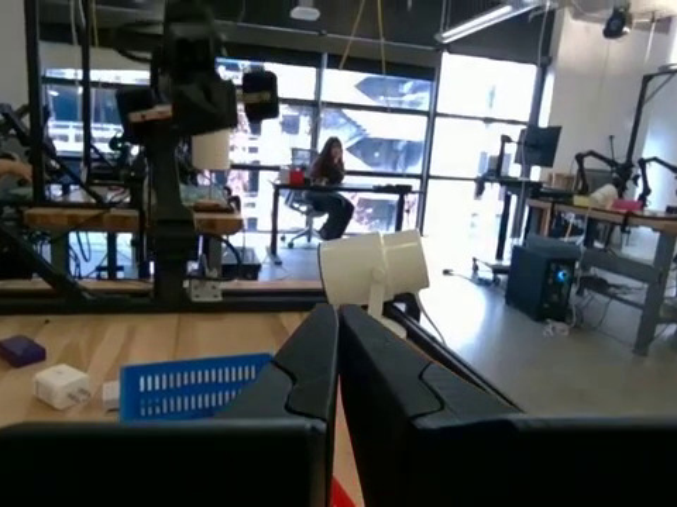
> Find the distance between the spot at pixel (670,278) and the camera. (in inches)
128.6in
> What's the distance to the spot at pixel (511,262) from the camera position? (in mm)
3741mm
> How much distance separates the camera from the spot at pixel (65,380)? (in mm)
452mm
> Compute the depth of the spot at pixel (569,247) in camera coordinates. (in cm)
353.8cm
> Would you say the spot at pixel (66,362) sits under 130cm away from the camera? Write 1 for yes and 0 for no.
1
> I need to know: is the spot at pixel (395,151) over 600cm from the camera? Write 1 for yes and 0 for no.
0
